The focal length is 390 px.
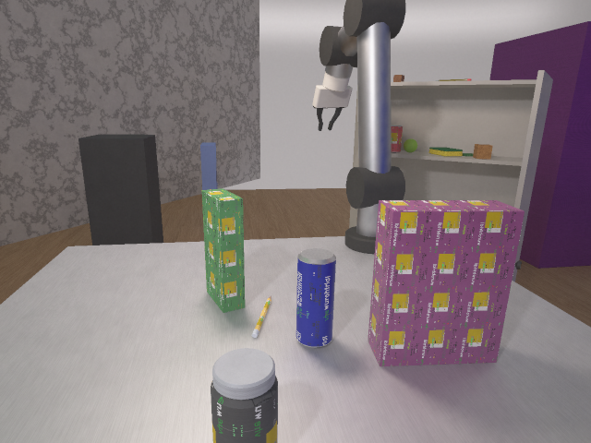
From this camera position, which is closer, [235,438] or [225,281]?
[235,438]

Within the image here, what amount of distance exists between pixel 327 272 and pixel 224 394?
232mm

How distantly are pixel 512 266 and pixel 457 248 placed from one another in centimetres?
7.9

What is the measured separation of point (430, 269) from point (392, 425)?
183 millimetres

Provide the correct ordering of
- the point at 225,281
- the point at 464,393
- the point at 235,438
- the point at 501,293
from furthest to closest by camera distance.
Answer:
1. the point at 225,281
2. the point at 501,293
3. the point at 464,393
4. the point at 235,438

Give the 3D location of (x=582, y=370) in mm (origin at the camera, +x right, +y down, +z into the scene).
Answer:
(379, 197, 512)

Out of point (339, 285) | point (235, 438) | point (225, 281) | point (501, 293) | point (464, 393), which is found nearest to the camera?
point (235, 438)

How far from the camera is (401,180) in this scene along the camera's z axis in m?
0.905

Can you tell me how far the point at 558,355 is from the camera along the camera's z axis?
543 mm

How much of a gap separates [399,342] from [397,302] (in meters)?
0.059

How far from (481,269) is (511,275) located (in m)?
0.041

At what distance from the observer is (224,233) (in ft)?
1.986

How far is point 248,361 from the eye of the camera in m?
0.349

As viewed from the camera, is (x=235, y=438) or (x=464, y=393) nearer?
(x=235, y=438)

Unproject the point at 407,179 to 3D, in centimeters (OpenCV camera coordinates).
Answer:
(49.7, -18.6, 171.5)

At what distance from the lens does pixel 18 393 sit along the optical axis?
45.2 cm

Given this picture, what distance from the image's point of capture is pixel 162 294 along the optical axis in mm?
699

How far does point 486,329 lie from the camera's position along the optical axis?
1.668 ft

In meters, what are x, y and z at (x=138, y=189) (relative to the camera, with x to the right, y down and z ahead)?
(-0.871, -0.176, 2.142)

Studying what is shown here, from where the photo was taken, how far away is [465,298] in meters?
0.493

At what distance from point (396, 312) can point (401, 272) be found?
0.178 feet

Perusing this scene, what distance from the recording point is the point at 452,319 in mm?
501
